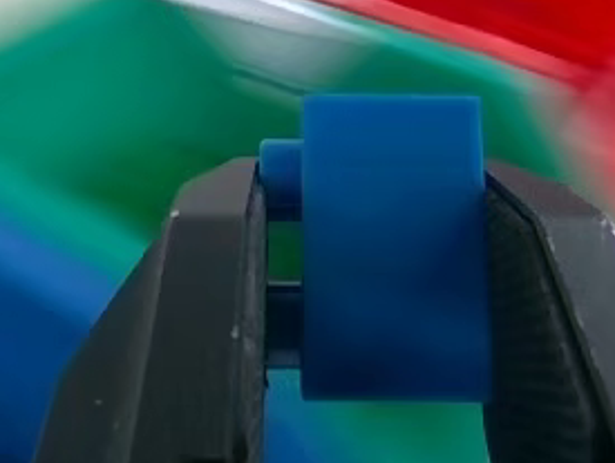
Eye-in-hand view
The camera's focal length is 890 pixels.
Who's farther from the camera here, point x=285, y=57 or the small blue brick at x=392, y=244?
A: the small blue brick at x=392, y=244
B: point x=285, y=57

B: point x=285, y=57

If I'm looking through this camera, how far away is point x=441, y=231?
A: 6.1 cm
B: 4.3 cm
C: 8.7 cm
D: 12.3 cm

C: 8.7 cm

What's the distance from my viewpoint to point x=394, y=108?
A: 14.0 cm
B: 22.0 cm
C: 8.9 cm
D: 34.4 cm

C: 8.9 cm

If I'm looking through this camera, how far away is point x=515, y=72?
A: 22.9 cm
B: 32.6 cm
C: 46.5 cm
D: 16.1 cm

A: 22.9 cm

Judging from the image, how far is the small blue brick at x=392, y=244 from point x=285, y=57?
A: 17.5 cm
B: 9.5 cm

A: 17.5 cm

